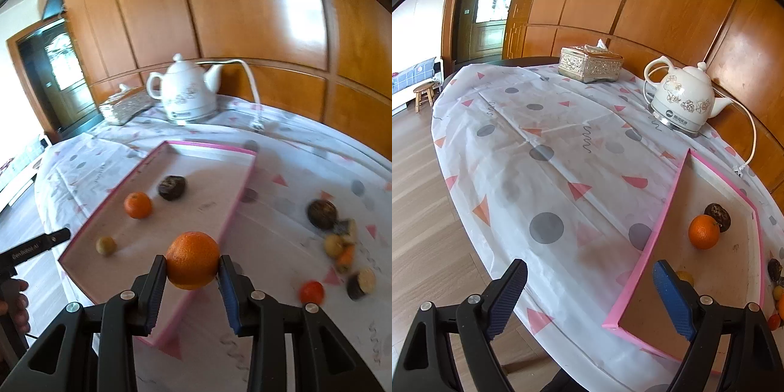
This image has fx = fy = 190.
Tell me how far it is between the tissue box at (591, 65) and the white kettle at (682, 98). (in millimetres) Just the number. -> 261
i need the depth for the white kettle at (682, 98)
(in millimetres) Just the number. -> 343
Quick one: point (555, 348) or the tissue box at (591, 65), which is farther out from the camera? -> tissue box at (591, 65)
In this image, which is closer: point (659, 67) or point (650, 163)? -> point (650, 163)
Looking at this photo, is point (480, 244) or point (484, 122) farther from where the picture was taken? -> point (484, 122)
Estimate depth: point (466, 203). (in millimetres) Just the number. -> 183
Given 400 mm, is point (519, 215) nearer the camera than that? (yes/no) -> yes
In the actual world, point (519, 215) is how far from point (650, 163)? (in millimetres) Just the number. -> 203
